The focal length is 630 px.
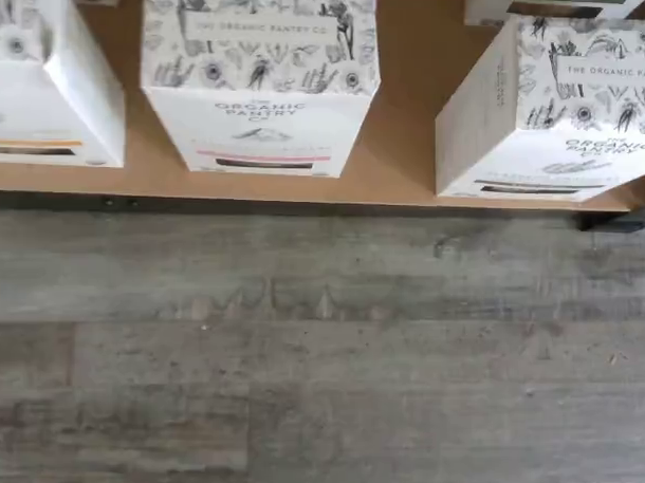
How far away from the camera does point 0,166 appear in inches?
19.31

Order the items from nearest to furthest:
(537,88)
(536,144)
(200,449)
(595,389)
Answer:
(537,88) → (536,144) → (200,449) → (595,389)

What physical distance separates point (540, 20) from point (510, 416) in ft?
1.16

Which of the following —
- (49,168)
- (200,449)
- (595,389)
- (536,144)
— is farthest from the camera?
(595,389)

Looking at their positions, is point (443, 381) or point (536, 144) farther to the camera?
point (443, 381)

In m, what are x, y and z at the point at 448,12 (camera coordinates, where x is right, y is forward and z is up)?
(0.105, 0.535, 0.189)

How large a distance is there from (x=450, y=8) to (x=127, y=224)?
0.33 metres

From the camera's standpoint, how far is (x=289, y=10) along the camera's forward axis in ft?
1.09

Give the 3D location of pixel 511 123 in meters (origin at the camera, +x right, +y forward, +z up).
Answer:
(0.100, 0.341, 0.063)

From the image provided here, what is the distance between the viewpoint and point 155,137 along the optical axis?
19.87 inches

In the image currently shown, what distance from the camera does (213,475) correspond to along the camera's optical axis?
533mm

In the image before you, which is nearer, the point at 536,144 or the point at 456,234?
the point at 536,144

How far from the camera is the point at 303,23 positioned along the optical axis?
1.086 ft

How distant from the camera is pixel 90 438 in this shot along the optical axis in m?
0.53

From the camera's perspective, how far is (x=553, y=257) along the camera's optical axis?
58.8 cm

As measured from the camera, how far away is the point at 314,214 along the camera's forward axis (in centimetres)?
57.3

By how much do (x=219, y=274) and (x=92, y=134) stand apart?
180mm

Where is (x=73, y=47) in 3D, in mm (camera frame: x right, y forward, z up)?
(-138, 360, 108)

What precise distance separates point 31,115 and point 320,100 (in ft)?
0.59

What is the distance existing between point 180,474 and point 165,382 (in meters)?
0.08

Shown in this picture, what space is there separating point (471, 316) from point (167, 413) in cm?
27.8

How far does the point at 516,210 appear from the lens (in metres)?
0.58
